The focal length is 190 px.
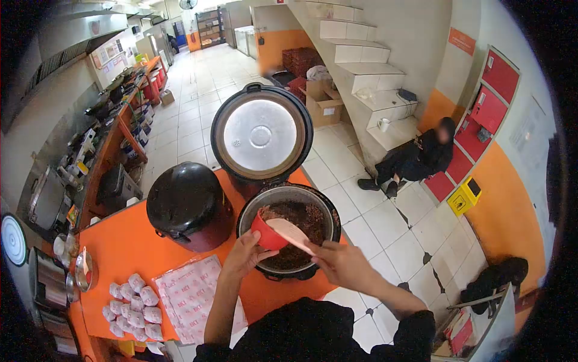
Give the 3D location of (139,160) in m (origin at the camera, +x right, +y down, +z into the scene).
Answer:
(-1.785, -0.249, 1.878)

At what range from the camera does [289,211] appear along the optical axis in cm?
56.5

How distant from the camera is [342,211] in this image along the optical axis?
154.6cm

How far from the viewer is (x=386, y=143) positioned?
1.568 m

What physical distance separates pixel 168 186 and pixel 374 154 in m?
1.732

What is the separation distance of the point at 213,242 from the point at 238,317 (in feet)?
0.864

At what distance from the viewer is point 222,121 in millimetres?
427

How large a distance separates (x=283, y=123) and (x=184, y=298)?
669 mm

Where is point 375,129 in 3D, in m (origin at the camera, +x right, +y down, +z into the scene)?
(0.949, -0.495, 1.586)

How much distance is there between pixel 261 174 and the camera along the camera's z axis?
1.704 ft

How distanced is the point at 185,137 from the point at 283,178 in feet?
7.762

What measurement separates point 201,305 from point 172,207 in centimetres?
35.4

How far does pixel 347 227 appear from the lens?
58.43 inches

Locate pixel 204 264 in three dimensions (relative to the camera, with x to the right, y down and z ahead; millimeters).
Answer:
(-270, 305, 582)

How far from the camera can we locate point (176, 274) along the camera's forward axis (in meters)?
0.545

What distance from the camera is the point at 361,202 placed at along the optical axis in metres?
1.577

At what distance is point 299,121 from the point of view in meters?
0.467
